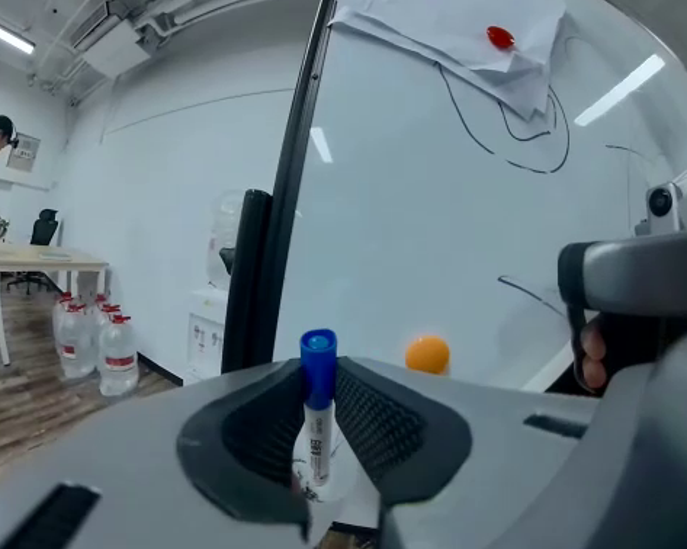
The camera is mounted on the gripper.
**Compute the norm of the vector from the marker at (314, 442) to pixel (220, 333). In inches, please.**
approximately 39.1 inches

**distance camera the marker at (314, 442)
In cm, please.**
approximately 11.9 centimetres

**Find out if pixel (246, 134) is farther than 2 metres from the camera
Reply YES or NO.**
NO

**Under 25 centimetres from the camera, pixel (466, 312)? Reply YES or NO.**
YES

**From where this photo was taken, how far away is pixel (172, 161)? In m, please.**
approximately 1.206 metres

